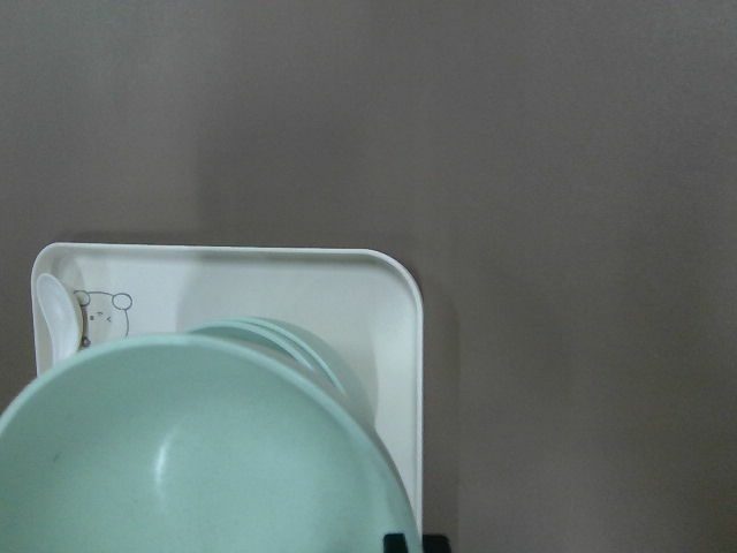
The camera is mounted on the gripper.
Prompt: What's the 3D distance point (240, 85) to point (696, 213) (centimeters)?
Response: Roughly 25.6 cm in a straight line.

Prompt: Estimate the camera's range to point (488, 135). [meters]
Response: 0.269 m, roughly.

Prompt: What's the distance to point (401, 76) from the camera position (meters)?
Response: Close to 0.284 m.

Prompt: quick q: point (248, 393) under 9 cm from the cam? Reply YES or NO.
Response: NO

